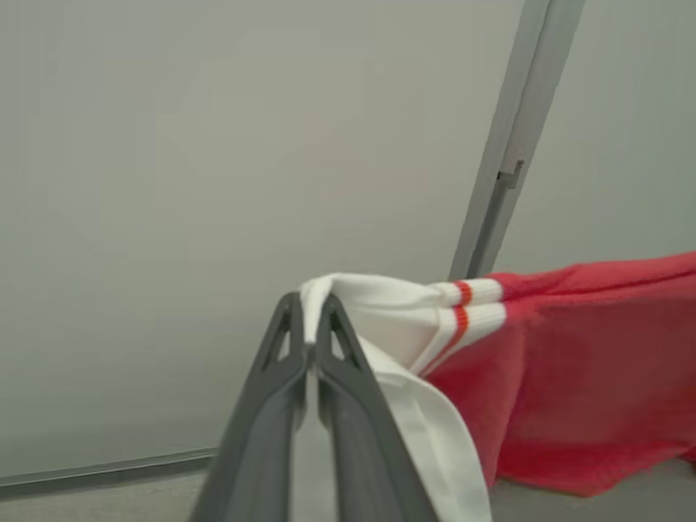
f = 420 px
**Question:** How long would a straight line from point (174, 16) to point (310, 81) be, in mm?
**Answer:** 102 millimetres

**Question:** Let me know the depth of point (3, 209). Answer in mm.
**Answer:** About 288 millimetres from the camera.

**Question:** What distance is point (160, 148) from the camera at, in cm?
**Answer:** I'd say 31 centimetres.

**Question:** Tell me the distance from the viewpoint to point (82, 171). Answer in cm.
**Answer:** It's roughly 30 centimetres from the lens.

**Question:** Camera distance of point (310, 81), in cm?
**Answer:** Somewhere near 32 centimetres.

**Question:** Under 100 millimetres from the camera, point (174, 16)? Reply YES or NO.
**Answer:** NO.

